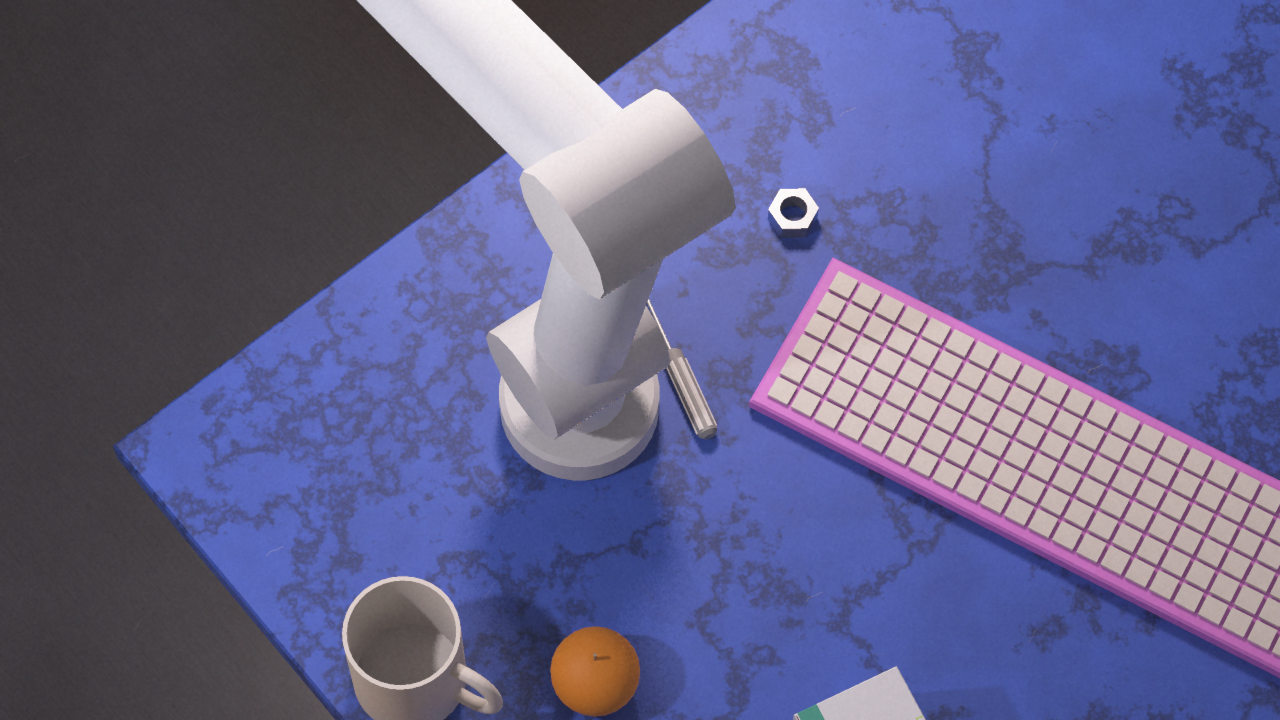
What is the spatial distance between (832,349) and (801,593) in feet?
0.599

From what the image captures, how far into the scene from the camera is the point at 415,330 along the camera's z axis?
2.444 meters

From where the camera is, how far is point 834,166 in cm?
249.7

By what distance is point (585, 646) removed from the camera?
90.36 inches

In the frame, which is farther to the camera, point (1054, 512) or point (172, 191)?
point (172, 191)

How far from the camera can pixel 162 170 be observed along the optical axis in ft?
10.997

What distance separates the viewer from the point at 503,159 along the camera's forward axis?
249.7 cm

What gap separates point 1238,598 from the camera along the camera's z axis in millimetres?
2353

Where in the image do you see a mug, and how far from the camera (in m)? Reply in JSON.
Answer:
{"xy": [410, 653], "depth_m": 2.346}

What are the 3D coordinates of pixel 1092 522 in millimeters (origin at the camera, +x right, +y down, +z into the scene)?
(321, 115, 2373)

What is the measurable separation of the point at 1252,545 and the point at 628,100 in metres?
0.569

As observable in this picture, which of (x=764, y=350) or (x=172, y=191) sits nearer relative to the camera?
(x=764, y=350)

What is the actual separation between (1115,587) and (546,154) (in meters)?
0.620

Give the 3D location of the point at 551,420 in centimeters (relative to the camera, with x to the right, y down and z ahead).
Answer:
(-6.0, 4.1, 228.7)

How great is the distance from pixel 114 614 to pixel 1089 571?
3.788 ft

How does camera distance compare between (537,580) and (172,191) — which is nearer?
(537,580)

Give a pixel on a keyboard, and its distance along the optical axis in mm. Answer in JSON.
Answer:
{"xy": [1035, 458], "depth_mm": 2391}

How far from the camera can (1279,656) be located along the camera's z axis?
2.339m

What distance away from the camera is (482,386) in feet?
7.965
